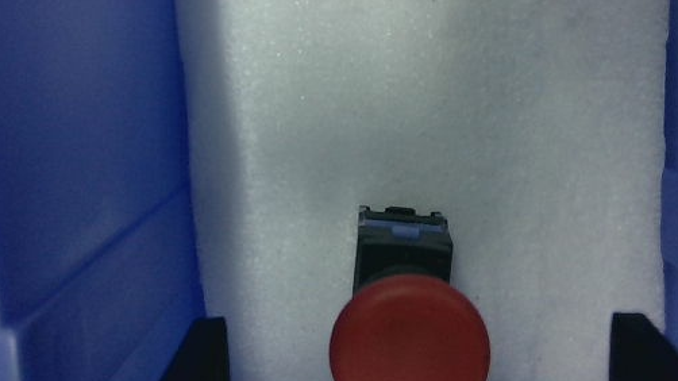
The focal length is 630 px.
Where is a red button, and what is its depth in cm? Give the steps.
Pixel: (408, 349)
Opposite edges: (330, 351), (489, 351)
Apparent span = 489 - 330 = 159 px
Actual span ~ 4.3 cm
Depth = focal length * actual span / apparent span = 630 * 4.3 / 159 = 17.0 cm
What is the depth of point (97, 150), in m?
0.176
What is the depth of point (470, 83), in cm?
23.7
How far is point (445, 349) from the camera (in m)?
0.170
